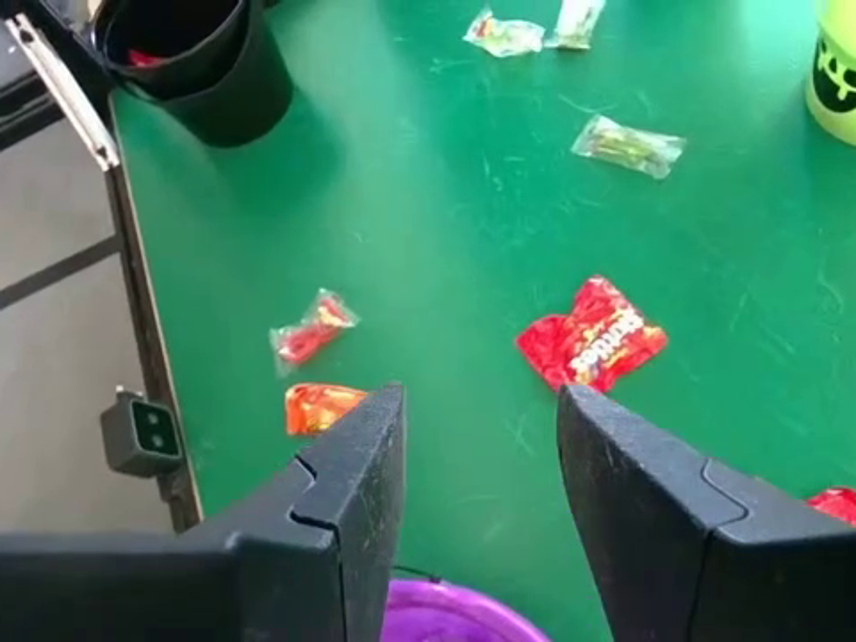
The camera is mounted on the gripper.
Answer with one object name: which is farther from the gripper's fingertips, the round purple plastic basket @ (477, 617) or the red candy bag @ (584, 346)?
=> The red candy bag
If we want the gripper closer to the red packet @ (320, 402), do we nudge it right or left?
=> Left
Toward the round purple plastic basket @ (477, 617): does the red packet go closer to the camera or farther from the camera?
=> Closer
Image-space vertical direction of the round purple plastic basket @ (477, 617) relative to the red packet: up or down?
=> Down
